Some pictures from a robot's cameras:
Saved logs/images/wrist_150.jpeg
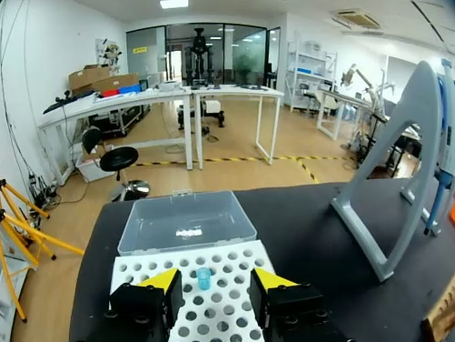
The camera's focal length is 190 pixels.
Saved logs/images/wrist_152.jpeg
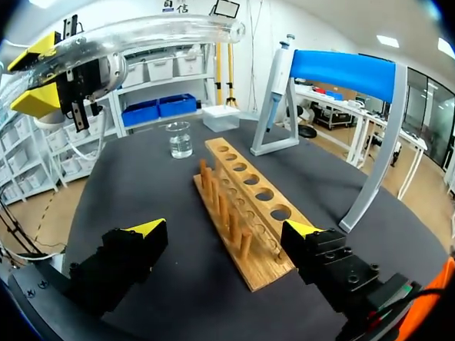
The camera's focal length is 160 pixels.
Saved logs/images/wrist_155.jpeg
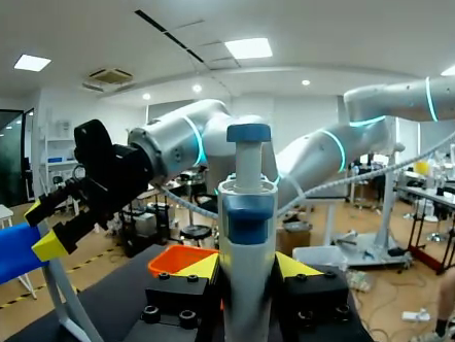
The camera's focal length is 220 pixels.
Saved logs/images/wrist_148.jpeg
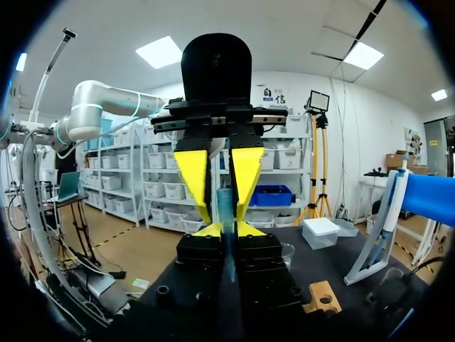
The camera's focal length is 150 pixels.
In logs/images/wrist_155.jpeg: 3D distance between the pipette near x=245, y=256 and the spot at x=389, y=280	2.13 m
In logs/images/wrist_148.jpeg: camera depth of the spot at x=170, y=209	2.03 m
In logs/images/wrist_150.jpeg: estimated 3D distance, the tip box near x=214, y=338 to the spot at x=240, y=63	5.91 m
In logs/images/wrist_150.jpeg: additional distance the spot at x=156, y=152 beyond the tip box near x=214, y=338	2.06 m
